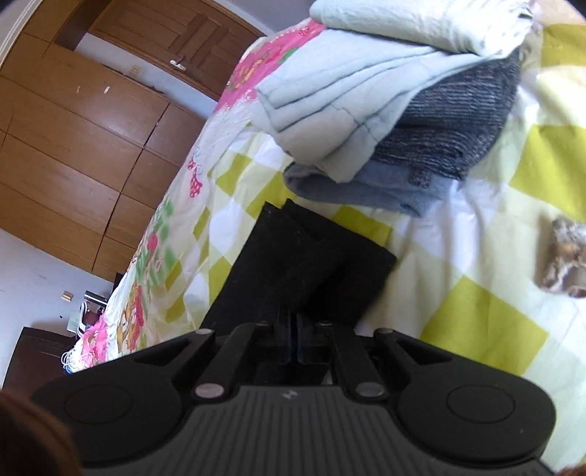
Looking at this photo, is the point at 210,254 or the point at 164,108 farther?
the point at 164,108

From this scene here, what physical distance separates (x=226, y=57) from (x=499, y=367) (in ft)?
9.963

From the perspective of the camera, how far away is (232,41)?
222.0 cm

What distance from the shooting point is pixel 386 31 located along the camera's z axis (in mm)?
147

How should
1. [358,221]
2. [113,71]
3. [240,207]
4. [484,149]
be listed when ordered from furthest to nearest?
[113,71]
[240,207]
[358,221]
[484,149]

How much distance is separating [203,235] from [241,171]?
0.142 metres

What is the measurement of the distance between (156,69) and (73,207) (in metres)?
1.524

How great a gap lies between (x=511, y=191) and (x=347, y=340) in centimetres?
12.0

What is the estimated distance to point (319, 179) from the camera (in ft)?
0.677

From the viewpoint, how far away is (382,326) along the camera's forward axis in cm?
14.2

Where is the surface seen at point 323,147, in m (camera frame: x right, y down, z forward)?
(0.020, -0.053, 0.143)

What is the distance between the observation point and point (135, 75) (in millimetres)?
1999

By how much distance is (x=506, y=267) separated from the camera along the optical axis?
0.324ft

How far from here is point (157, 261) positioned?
1.878ft

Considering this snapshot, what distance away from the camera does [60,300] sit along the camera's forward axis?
5.179ft

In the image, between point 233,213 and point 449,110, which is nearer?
point 449,110

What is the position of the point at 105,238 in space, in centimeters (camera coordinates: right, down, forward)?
(-162.1, -4.5, 205.4)

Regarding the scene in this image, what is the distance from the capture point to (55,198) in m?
1.698

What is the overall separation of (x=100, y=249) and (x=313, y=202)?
8.282 feet

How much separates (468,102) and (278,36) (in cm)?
87.2

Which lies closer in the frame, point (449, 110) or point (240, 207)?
point (449, 110)

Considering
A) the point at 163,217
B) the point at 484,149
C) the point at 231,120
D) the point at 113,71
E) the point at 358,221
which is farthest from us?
the point at 113,71

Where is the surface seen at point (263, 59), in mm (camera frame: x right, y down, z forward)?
(-71, -548, 676)
